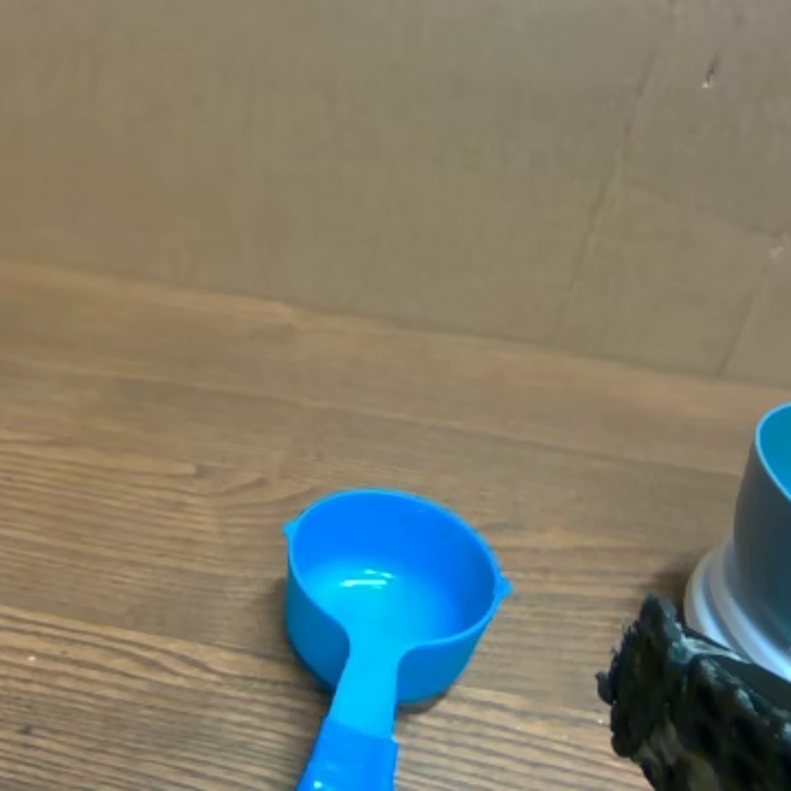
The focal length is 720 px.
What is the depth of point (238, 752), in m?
0.258
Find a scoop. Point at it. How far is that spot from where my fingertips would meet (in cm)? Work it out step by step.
Where the fingertips would meet: at (288, 649), depth ~ 9.5 cm
Scoop: at (396, 583), depth ~ 33.1 cm
Forward = object depth - fingertip depth = 33.1 - 9.5 = 23.6 cm
Right of the fingertips ~ 4.8 cm
Down from the fingertips ~ 5.3 cm
Total distance = sqrt(forward**2 + right**2 + down**2) = sqrt(23.6**2 + 4.8**2 + 5.3**2) = 24.7 cm
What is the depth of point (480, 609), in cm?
28.9
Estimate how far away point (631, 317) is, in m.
0.599
